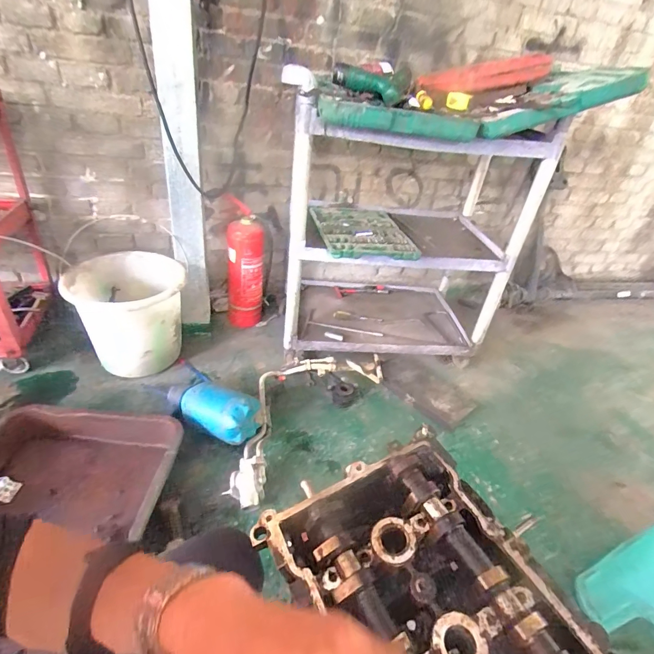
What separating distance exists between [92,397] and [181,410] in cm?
34.1

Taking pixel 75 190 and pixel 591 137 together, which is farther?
pixel 591 137

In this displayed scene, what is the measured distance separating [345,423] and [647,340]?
1.47m

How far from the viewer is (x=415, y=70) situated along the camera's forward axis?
1.36 m

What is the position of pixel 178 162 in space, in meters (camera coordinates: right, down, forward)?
(-0.430, -0.476, 1.119)

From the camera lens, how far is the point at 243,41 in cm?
123.0

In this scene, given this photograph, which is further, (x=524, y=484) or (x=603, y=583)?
(x=524, y=484)

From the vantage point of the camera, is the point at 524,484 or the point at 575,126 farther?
the point at 575,126

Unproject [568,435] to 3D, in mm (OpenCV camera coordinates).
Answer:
(765, 343, 1223)

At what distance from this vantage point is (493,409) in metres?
1.31

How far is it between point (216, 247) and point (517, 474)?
4.194ft

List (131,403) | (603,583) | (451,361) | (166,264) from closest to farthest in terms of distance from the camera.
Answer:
1. (603,583)
2. (131,403)
3. (166,264)
4. (451,361)

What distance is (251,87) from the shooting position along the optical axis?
1.22 meters

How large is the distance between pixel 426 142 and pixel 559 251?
129.4cm

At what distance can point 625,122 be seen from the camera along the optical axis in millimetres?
1546

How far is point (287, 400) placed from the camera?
4.005 ft

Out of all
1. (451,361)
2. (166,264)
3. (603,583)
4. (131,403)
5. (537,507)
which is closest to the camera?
(603,583)

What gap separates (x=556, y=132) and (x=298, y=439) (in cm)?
106.1

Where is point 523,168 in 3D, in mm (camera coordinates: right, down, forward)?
(805, -650, 1584)

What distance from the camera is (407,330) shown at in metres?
1.38

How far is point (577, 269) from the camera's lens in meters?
1.97

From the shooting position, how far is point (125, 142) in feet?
4.17

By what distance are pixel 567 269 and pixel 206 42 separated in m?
1.84
